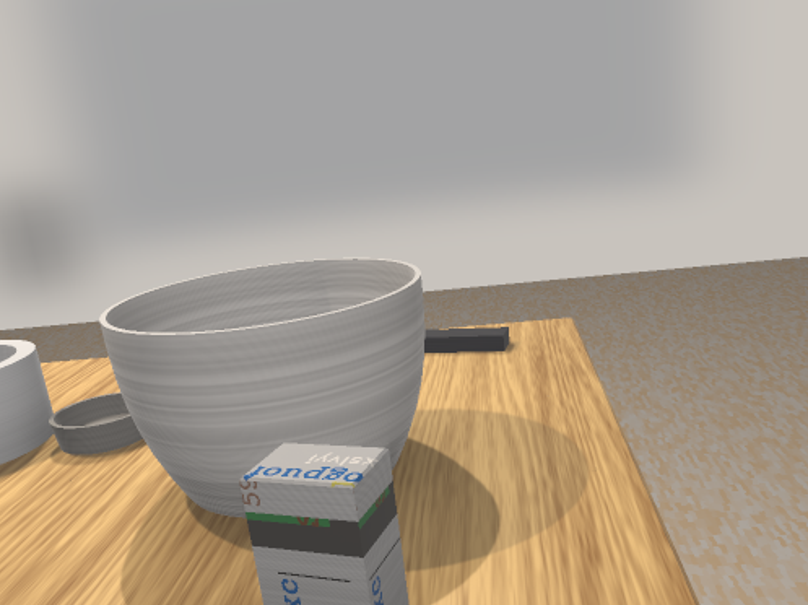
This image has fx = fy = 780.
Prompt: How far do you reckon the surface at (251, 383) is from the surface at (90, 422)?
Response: Approximately 206 millimetres.

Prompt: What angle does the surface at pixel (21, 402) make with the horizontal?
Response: Approximately 90 degrees.

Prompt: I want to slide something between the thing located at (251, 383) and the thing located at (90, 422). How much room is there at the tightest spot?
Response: Approximately 45 millimetres.

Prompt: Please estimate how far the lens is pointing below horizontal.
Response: Approximately 13 degrees.

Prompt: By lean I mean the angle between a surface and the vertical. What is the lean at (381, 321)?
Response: Approximately 1 degree.

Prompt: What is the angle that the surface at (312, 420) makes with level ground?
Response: Approximately 78 degrees.

